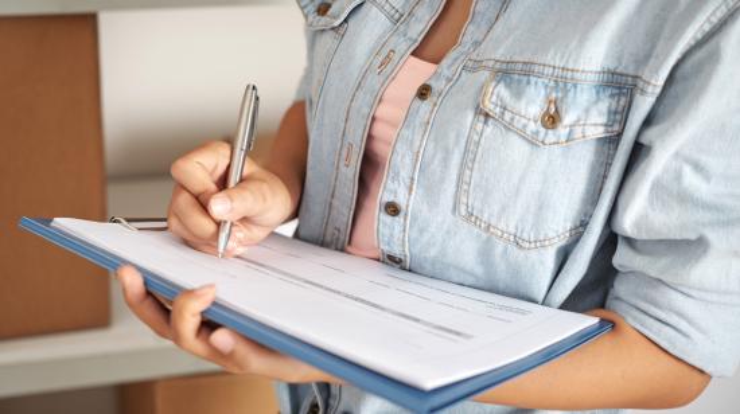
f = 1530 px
Question: From this vantage point, how far off is the silver pen, in millimetres?
Answer: approximately 1090 mm

Question: Give the depth of the clipboard clip relative to the camera. Measure in millimetres.
Answer: approximately 1145 mm

Question: For this photo, is pixel (719,215) or pixel (342,39) closer to the camera?
Answer: pixel (719,215)

Question: In this picture, how far from the camera is the white paper, in millimetres?
Answer: approximately 959 mm

Question: Straight-line distance, the white paper at (351,304) to the silver pen at (240,153), in millimetres?
Answer: approximately 183 mm

Question: What distance is there between pixel (342,39) and the clipboard clip at (140,223), in millimetres?
Answer: approximately 208 mm

